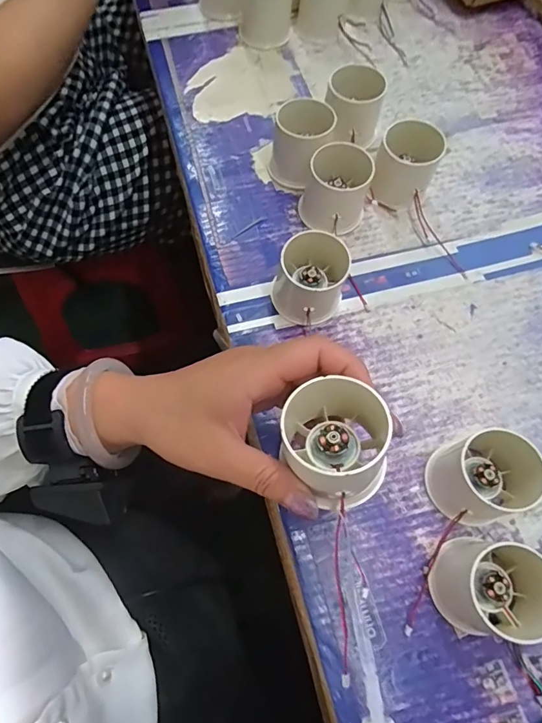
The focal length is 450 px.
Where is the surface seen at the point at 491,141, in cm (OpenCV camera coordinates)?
(20.2, -20.4, 46.1)

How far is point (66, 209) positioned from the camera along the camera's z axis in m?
0.563

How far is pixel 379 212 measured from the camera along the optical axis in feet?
1.381

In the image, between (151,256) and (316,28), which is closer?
(316,28)

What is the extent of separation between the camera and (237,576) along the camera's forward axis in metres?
0.503

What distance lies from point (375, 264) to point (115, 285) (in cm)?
56.4

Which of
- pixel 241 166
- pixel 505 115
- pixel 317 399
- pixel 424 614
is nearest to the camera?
pixel 317 399

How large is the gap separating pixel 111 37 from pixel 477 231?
1.884 ft

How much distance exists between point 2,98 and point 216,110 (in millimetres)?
207

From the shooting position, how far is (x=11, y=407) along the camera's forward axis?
0.272m

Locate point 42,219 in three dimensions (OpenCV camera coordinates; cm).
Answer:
(-29.7, -17.7, 55.8)

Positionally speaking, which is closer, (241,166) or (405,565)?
(405,565)

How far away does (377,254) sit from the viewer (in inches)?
15.96

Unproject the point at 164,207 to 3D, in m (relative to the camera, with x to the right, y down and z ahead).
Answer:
(-0.157, -0.211, 0.632)

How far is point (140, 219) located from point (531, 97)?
466 mm

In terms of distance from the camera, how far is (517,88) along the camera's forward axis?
0.501m

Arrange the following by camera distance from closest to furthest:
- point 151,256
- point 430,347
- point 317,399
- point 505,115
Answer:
point 317,399
point 430,347
point 505,115
point 151,256

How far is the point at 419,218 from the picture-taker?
0.421m

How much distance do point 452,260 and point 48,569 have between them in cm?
39.5

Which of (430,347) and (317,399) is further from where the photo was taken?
(430,347)

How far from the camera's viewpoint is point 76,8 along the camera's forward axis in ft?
1.391

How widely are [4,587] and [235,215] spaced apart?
0.329 meters

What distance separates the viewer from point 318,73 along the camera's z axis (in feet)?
1.640
